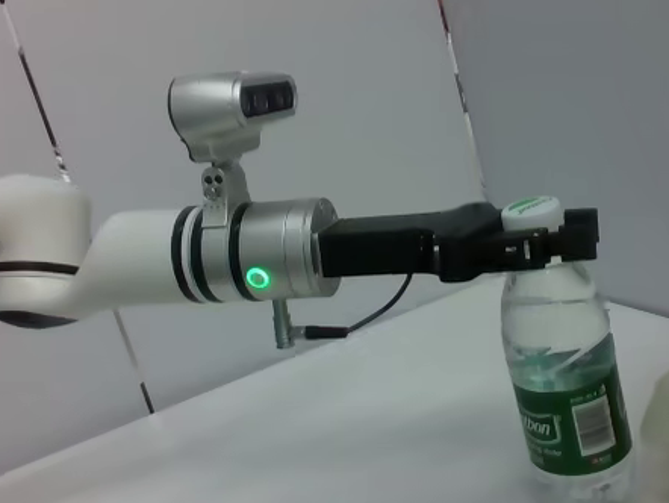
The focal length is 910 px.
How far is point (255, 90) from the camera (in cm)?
50.8
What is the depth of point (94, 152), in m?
0.839
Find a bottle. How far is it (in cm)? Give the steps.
Location: (559, 343)
Opposite edges: (517, 399), (617, 377)
Size in pixels = √((617 − 517)² + (399 − 377)²) = 102 px
Real size ≈ 5.8 cm
Distance = focal length × real size ÷ size in pixels = 910 × 5.8 ÷ 102 = 51.7 cm
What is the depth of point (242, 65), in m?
0.879
